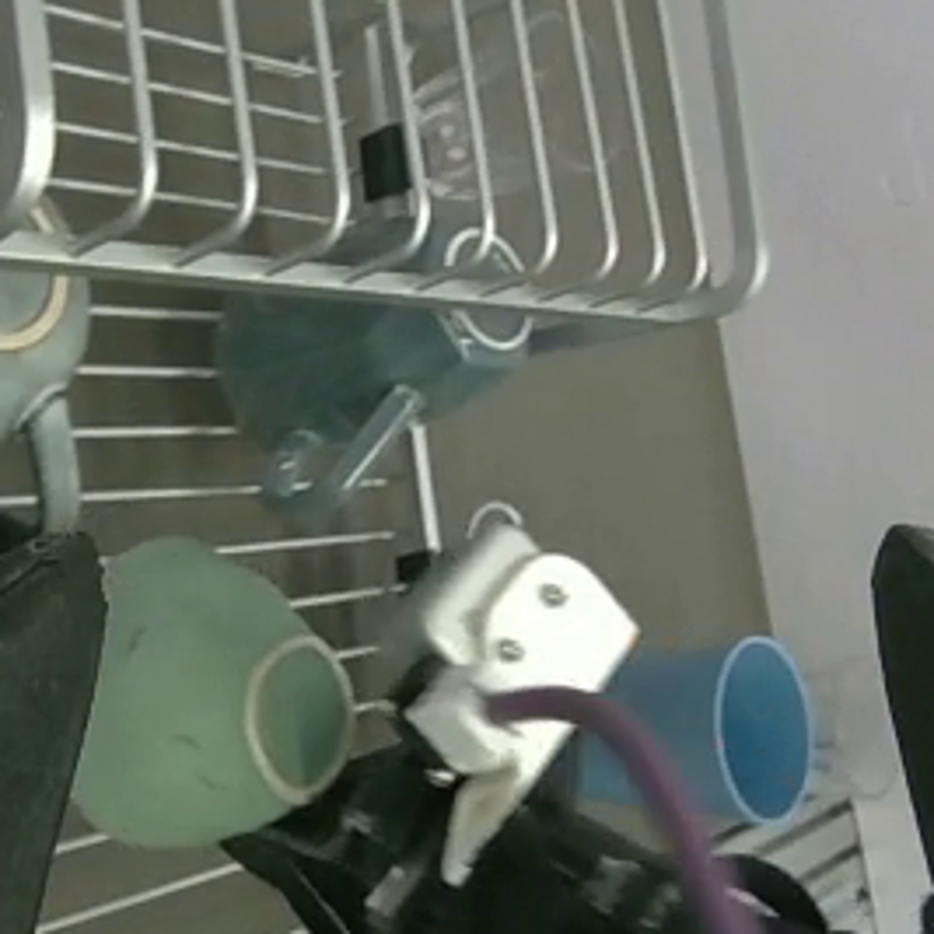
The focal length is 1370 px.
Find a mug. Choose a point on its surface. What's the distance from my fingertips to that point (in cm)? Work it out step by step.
Where the fingertips would meet: pixel (484, 563), depth ≈ 14.9 cm
Mug: pixel (222, 718), depth ≈ 37.2 cm
Forward = object depth − fingertip depth = 37.2 − 14.9 = 22.3 cm
Right of the fingertips ≈ -7.0 cm
Down from the fingertips ≈ 7.1 cm
Straight-line distance = √(forward² + right² + down²) = √(22.3² + (-7.0)² + 7.1²) = 24.4 cm
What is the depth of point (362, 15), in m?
0.73
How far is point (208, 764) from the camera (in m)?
0.37
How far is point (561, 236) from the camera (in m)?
0.82
